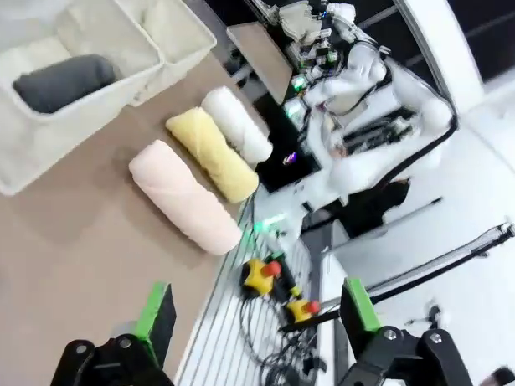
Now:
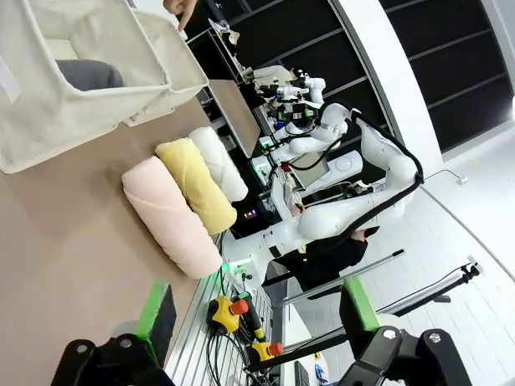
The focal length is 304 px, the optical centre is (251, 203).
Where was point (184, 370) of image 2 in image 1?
[217, 337]
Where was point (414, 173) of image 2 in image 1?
[448, 119]
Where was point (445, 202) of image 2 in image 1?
[487, 138]
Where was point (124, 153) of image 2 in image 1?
[131, 138]
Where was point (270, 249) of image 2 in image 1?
[303, 204]
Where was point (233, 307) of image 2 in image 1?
[264, 270]
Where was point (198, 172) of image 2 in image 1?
[213, 142]
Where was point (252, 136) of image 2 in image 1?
[283, 79]
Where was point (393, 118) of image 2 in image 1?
[428, 50]
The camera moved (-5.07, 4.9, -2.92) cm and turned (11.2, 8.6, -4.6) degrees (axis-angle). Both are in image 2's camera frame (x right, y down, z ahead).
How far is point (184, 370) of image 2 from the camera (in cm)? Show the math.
Same point in image 1: (217, 337)
Lens distortion: too large to triangulate
Estimated depth ~ 58.7 cm
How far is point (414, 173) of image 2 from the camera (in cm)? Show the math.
Same point in image 1: (448, 119)
Lens distortion: too large to triangulate
Estimated depth ~ 87.3 cm
